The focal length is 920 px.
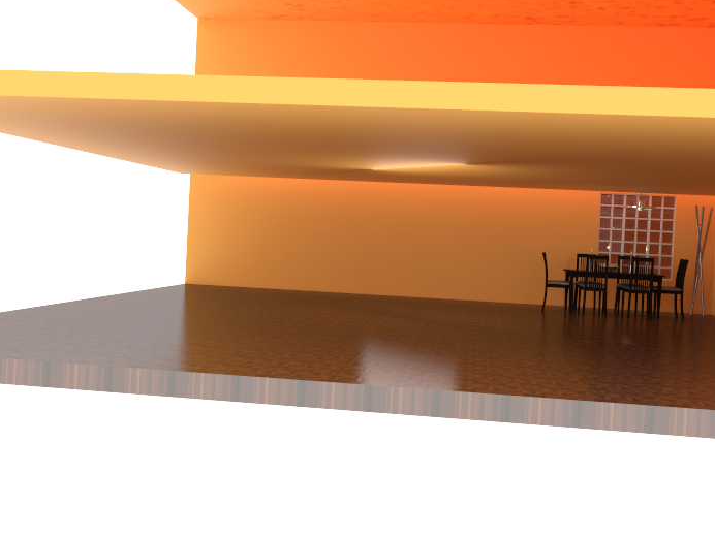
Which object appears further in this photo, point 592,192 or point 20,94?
point 592,192

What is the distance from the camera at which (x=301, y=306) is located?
11297mm

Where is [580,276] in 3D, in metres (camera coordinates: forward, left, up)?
(12.35, -2.99, -0.11)

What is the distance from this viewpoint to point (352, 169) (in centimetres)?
1132

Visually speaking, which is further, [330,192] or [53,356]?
[330,192]

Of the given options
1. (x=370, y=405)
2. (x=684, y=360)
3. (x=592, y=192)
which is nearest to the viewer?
(x=370, y=405)

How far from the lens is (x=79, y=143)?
9.33 metres

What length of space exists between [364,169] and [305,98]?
556cm

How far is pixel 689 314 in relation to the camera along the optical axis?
1333 cm

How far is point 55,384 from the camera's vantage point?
234 inches

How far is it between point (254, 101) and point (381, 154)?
334cm

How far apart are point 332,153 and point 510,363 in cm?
311

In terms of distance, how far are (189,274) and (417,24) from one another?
17.3 feet

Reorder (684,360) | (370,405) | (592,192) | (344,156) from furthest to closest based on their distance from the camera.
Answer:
(592,192)
(344,156)
(684,360)
(370,405)

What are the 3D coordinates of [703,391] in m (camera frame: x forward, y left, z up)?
(6.10, -2.28, -0.82)

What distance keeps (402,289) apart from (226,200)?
3.09 m

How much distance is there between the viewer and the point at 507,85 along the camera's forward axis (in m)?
5.51

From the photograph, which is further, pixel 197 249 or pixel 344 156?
pixel 197 249

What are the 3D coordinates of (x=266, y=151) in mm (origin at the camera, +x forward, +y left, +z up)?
(9215, 924, 1180)

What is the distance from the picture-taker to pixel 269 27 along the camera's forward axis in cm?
1419

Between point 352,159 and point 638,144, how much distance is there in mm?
3530

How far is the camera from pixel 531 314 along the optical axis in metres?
11.8

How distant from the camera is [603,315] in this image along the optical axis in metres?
12.3
